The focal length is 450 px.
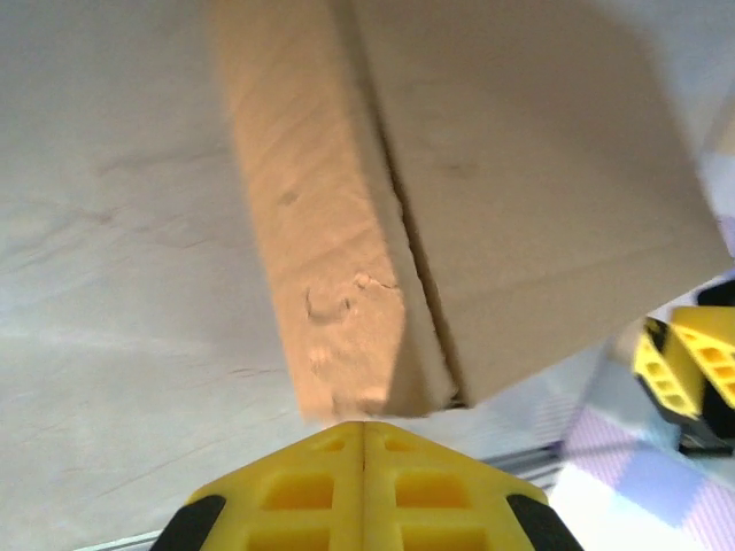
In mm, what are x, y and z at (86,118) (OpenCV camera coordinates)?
(-89, -51, 145)

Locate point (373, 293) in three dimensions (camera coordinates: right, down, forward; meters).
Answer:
(0.003, 0.004, 0.103)

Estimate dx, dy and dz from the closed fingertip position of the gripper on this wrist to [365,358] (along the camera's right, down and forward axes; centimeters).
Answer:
(0.0, -1.6, 1.6)

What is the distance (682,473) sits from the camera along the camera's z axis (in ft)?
2.057

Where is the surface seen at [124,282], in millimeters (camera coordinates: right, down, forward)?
(-91, 2, 172)

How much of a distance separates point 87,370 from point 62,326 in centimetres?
2.2

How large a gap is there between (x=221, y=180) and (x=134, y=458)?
131mm

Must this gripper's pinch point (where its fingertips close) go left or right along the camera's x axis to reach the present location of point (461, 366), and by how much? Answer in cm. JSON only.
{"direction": "right", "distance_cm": 2.1}

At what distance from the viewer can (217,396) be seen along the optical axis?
220 mm

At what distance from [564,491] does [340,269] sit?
2.546 ft

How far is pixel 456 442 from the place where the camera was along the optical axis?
422 mm

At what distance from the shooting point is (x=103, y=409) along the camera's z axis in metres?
0.184

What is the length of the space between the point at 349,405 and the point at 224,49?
129 mm

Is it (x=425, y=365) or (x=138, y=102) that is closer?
(x=425, y=365)

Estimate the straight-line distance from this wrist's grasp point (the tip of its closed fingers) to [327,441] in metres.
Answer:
0.014

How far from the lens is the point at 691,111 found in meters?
0.526

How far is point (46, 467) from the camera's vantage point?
0.583 feet

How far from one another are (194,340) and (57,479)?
76 millimetres

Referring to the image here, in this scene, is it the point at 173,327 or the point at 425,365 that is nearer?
the point at 425,365

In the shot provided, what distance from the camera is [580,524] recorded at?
0.699 m

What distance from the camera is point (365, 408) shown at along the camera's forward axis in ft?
0.363

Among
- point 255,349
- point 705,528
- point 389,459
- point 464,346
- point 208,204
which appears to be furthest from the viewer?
point 705,528

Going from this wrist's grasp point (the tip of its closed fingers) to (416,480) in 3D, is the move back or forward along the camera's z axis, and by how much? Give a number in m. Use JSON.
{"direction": "back", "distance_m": 0.021}

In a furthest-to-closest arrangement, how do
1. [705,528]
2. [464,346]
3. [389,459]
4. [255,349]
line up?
[705,528] > [255,349] > [464,346] > [389,459]

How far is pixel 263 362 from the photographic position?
0.232m

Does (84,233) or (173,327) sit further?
(173,327)

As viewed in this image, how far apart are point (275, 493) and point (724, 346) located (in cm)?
27.7
